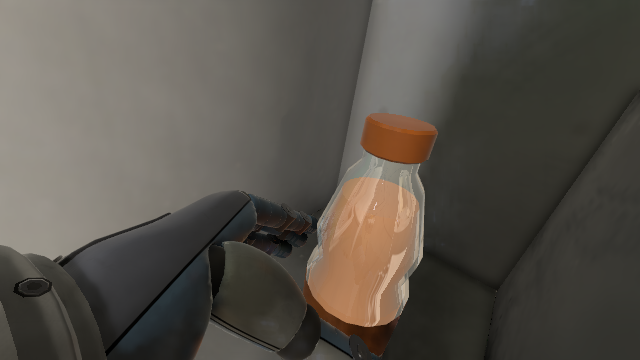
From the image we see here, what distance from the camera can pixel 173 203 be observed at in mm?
205

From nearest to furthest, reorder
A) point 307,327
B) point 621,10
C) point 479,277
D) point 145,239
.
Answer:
point 145,239
point 307,327
point 621,10
point 479,277

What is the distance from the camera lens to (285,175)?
0.998ft

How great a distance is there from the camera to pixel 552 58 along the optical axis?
0.712 feet

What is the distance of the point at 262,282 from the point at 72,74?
0.520ft

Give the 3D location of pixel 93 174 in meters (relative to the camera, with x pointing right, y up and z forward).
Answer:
(-0.147, 0.004, 0.156)

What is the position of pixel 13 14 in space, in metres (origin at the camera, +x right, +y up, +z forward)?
(-0.141, 0.076, 0.111)

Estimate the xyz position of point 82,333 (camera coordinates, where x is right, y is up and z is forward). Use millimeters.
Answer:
(-39, -25, 40)

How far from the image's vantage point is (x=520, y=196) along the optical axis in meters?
0.26

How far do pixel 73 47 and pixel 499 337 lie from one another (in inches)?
14.72

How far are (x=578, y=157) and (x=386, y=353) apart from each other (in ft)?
0.83

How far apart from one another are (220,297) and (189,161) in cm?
16.3

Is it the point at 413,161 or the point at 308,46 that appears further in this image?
the point at 308,46

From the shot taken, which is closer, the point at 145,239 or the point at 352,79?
the point at 145,239

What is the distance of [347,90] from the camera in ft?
1.10

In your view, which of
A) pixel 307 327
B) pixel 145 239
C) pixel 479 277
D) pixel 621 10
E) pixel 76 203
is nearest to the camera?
pixel 145 239

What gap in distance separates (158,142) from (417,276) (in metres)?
0.31

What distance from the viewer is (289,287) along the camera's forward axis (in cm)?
8.1

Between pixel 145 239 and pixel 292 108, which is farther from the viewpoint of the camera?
pixel 292 108

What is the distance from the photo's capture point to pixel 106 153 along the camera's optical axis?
0.515ft

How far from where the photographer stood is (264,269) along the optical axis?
7.7cm

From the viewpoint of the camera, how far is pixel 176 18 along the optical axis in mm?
157

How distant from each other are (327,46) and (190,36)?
0.15 m
